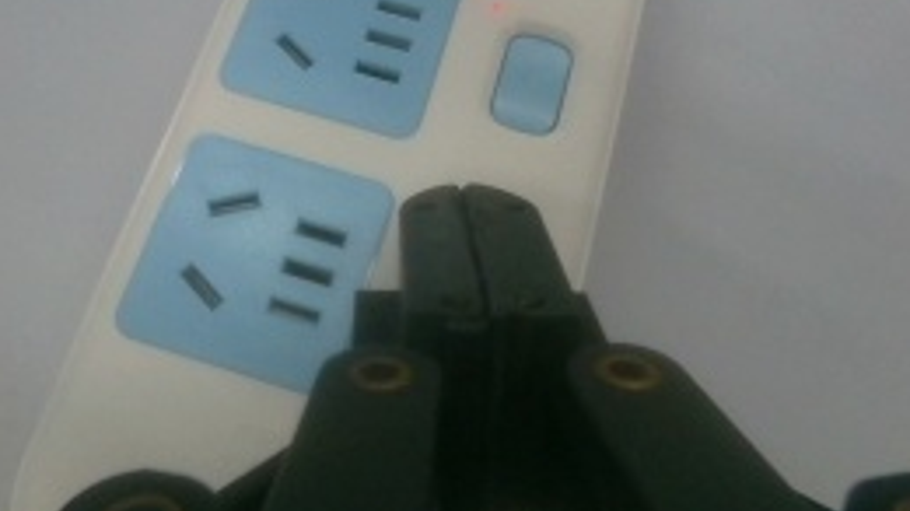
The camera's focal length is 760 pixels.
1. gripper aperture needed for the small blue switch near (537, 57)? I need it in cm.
1
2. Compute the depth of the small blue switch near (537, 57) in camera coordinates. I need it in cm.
13
